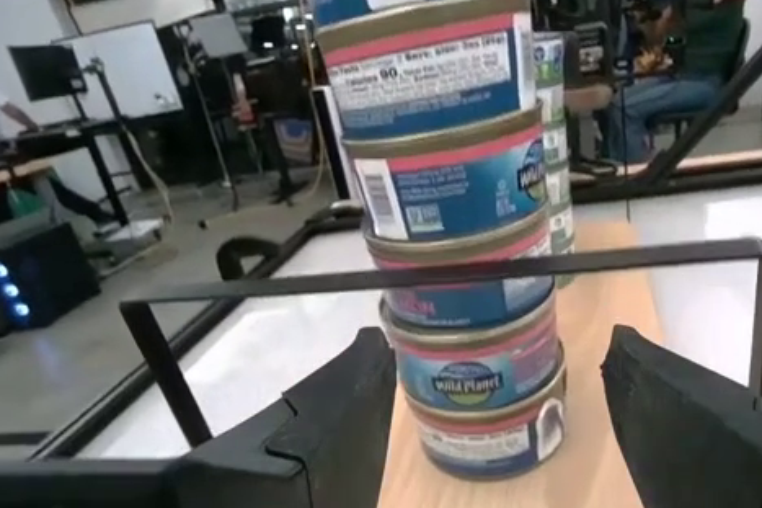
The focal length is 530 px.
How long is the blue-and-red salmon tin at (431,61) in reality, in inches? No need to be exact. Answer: Probably 3 inches.
